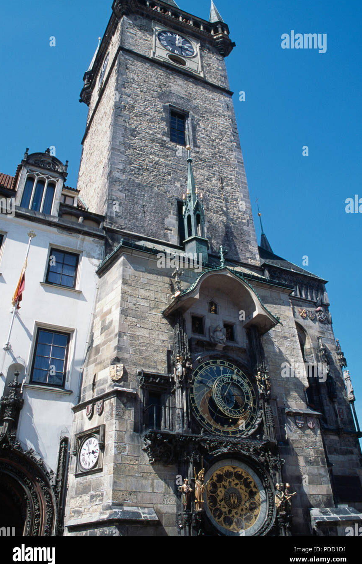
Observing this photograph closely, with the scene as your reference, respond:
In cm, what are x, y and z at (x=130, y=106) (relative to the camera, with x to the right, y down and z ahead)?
(-226, -781, 2058)

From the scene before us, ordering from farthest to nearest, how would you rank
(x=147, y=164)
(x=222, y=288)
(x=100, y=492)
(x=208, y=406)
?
1. (x=147, y=164)
2. (x=222, y=288)
3. (x=208, y=406)
4. (x=100, y=492)

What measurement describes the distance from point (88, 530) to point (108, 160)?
1325 cm

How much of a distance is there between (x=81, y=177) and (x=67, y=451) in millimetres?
16121

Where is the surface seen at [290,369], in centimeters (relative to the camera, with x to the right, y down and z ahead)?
(348, 278, 1484)

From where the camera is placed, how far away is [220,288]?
1493cm

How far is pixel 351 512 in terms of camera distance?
41.5 ft

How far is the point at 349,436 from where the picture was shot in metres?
17.2

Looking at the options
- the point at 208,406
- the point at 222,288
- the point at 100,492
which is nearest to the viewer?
the point at 100,492

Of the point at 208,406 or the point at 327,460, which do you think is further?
the point at 327,460

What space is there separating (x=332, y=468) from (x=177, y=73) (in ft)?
63.4

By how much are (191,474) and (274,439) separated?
9.18ft

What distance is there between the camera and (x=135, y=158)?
1906 centimetres

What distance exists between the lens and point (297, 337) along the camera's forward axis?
52.4ft

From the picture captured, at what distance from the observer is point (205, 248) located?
655 inches

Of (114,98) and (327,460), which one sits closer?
(327,460)

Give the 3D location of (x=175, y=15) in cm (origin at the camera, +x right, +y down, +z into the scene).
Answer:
(-33, -1503, 2615)

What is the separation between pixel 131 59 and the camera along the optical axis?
22354 millimetres

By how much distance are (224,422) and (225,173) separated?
12439 millimetres

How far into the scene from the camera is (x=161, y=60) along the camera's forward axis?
76.6 ft

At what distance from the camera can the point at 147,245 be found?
15.9 meters

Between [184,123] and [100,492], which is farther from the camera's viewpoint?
[184,123]

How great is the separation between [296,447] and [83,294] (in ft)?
25.7
